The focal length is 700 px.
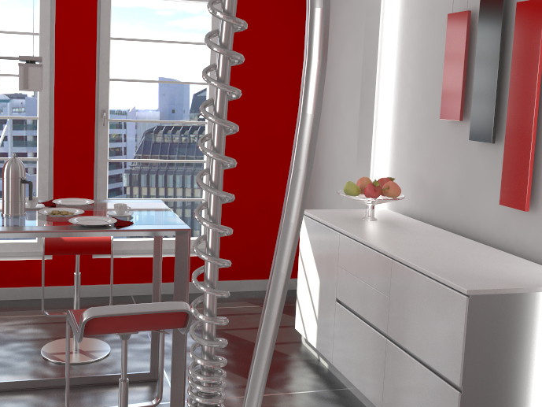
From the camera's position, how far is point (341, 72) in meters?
5.01

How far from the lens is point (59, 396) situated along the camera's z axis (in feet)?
11.9

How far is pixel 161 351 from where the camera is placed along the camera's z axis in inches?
115

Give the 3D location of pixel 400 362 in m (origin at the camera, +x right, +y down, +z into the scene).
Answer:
(0.59, 0.73, 3.30)

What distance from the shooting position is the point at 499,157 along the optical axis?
3683 mm

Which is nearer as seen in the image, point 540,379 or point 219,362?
point 219,362

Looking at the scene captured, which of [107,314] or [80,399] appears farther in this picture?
[80,399]

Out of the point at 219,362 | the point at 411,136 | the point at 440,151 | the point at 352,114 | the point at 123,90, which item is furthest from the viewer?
the point at 123,90

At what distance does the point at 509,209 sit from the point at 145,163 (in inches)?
112

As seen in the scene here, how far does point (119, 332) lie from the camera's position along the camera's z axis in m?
2.51

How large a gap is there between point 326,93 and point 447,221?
1.59m

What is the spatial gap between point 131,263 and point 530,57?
10.8ft

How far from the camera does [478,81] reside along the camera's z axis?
374 centimetres

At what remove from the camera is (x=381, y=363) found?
11.4ft

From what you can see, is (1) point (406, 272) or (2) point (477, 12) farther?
(2) point (477, 12)

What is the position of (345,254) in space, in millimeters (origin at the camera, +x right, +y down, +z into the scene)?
(405, 277, 3854)

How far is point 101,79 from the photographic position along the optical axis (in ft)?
17.0

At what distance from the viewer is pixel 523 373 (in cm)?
295

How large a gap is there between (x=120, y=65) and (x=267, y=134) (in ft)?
4.17

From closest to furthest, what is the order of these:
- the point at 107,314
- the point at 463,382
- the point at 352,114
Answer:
1. the point at 107,314
2. the point at 463,382
3. the point at 352,114

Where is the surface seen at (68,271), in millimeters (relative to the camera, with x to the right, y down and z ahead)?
(-1541, 514, 5242)

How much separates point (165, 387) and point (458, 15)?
8.55 ft

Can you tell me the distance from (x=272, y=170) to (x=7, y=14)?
91.9 inches
